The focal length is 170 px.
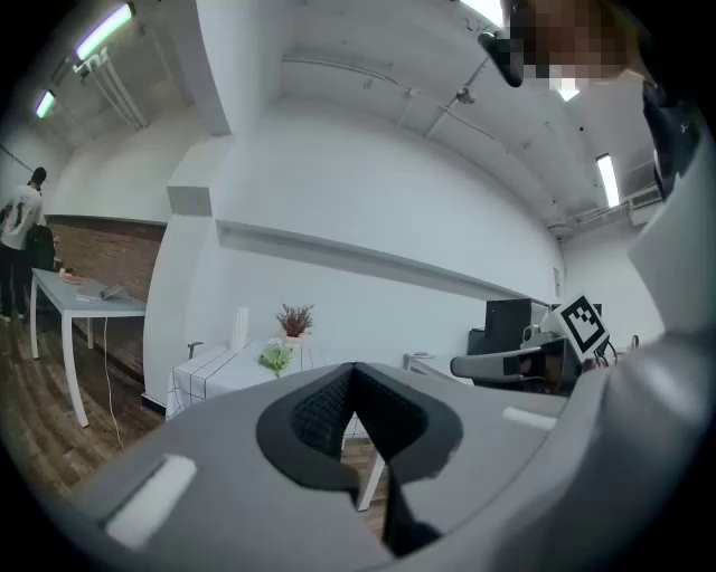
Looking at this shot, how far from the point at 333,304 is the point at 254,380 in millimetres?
789

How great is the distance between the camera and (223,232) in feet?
3.483

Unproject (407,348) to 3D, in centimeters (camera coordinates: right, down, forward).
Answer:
(42.8, 54.0, 131.3)

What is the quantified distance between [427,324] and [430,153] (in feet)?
5.969

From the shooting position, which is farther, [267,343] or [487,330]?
[487,330]

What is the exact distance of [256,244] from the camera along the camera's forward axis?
1133 mm

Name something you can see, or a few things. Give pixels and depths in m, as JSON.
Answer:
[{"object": "flowers", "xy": [275, 359], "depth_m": 0.593}, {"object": "vase", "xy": [239, 330], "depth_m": 0.654}]

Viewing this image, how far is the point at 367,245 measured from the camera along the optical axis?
1.165 meters

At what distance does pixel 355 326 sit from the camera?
123.2 cm

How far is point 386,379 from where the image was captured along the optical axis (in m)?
0.078

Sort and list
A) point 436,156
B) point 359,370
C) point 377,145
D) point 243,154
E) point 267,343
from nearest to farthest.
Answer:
point 359,370
point 267,343
point 243,154
point 377,145
point 436,156

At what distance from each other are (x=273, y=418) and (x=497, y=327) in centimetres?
142.3

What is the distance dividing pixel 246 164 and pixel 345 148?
838 mm

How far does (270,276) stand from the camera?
1131 mm

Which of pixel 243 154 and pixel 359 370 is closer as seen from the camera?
pixel 359 370

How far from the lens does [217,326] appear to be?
3.247 feet

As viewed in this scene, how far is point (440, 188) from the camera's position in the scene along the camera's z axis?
1442 millimetres

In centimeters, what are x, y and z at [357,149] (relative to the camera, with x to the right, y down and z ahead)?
(1.3, -120.7, 128.3)
